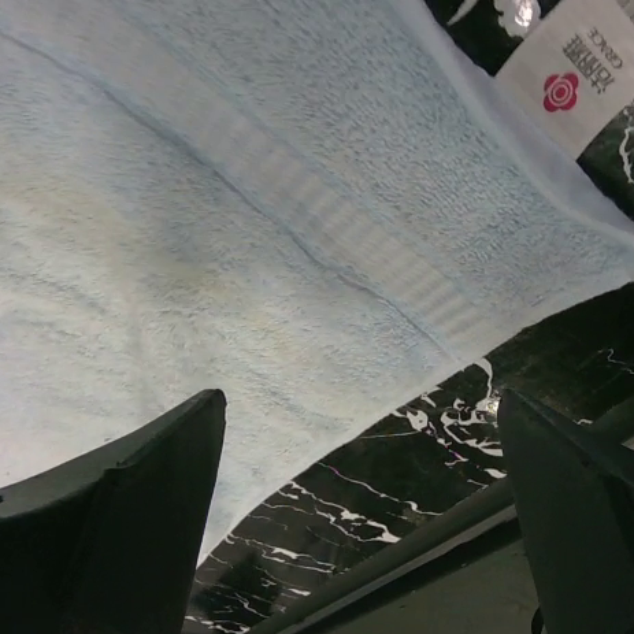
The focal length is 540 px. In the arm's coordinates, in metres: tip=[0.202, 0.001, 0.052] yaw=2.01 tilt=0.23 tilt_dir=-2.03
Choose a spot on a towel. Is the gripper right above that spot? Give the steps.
Towel: pixel (249, 199)
Spot straight below the gripper: (380, 307)
Offset right in the image: about -0.039 m
Offset up in the image: about 0.039 m
Image right, in the arm's axes = (cos(yaw), sin(yaw)) = (cos(2.01), sin(2.01)) = (-0.425, 0.905)
Image up, in the arm's axes = (-sin(yaw), cos(yaw)) = (-0.905, -0.425)
Move = offset right * image right + offset up * image up = -0.039 * (-0.425, 0.905) + 0.039 * (-0.905, -0.425) = (-0.019, -0.052) m
Goal = tip + move = (0.202, 0.001) + (-0.019, -0.052) = (0.183, -0.051) m
Distance to move = sqrt((-0.019)^2 + (-0.052)^2) = 0.055 m
Lined up (within 0.02 m)? 0.055 >= 0.02, so no
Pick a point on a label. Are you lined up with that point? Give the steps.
Label: pixel (597, 51)
Spot straight below the gripper: (380, 307)
Offset right in the image: about 0.052 m
Offset up in the image: about 0.082 m
Image right, in the arm's axes = (cos(yaw), sin(yaw)) = (cos(2.01), sin(2.01)) = (-0.425, 0.905)
Image up, in the arm's axes = (-sin(yaw), cos(yaw)) = (-0.905, -0.425)
Move = offset right * image right + offset up * image up = 0.052 * (-0.425, 0.905) + 0.082 * (-0.905, -0.425) = (-0.096, 0.012) m
Goal = tip + move = (0.202, 0.001) + (-0.096, 0.012) = (0.106, 0.013) m
Distance to move = sqrt((-0.096)^2 + 0.012^2) = 0.097 m
Lined up (within 0.02 m)? 0.097 >= 0.02, so no
